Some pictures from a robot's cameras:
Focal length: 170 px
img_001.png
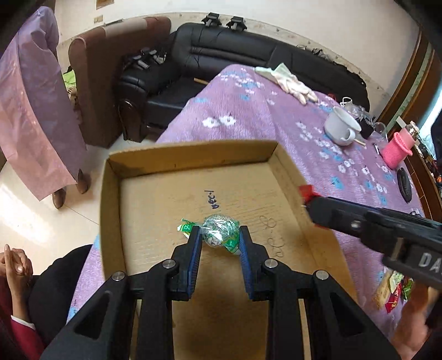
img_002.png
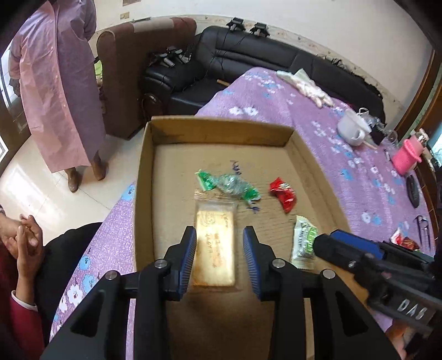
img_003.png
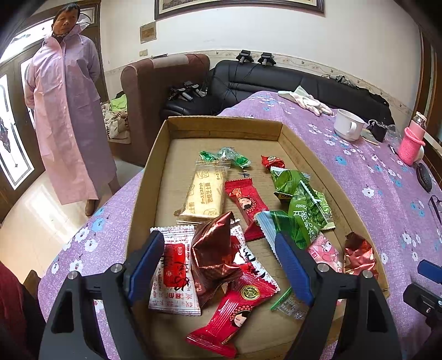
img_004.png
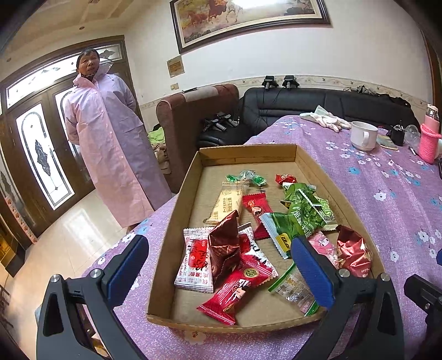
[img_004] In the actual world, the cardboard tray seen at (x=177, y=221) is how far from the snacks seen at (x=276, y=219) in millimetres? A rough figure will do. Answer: 113
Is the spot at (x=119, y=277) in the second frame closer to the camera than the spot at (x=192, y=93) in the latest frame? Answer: Yes.
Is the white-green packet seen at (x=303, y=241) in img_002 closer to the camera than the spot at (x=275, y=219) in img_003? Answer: No.
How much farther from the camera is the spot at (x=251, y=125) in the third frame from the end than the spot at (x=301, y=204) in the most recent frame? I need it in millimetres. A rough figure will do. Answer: 48
